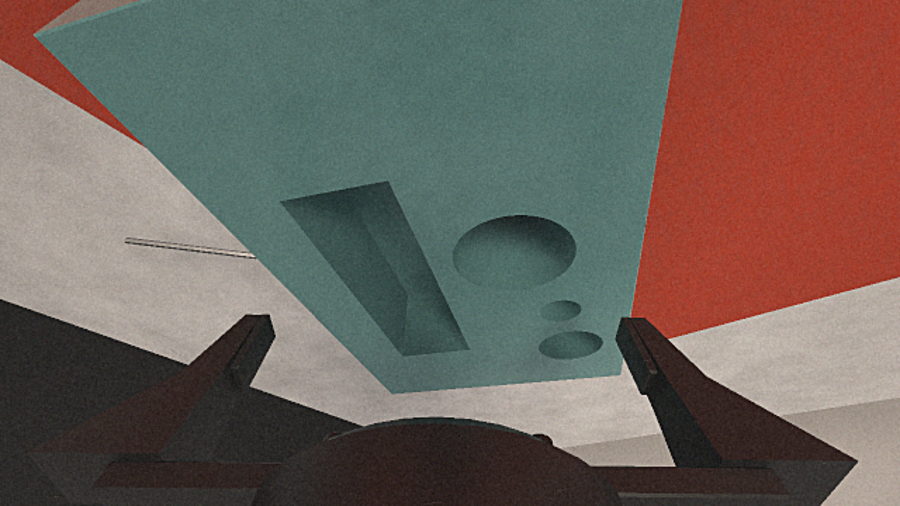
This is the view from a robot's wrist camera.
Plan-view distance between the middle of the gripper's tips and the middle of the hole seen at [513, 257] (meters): 0.02
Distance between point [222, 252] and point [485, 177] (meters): 0.18
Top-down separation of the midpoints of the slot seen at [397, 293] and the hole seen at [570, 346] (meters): 0.09
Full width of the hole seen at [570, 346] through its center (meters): 0.03
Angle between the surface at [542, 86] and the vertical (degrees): 90
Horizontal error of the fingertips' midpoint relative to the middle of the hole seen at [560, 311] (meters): 0.06
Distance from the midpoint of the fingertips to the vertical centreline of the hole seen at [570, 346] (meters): 0.09
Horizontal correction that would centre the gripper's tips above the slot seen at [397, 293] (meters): 0.03
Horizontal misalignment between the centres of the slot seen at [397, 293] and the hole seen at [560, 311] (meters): 0.07
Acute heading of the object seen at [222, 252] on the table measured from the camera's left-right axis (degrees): 11
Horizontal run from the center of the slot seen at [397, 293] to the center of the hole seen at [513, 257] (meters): 0.05
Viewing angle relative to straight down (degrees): 51
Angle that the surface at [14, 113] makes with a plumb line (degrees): 90
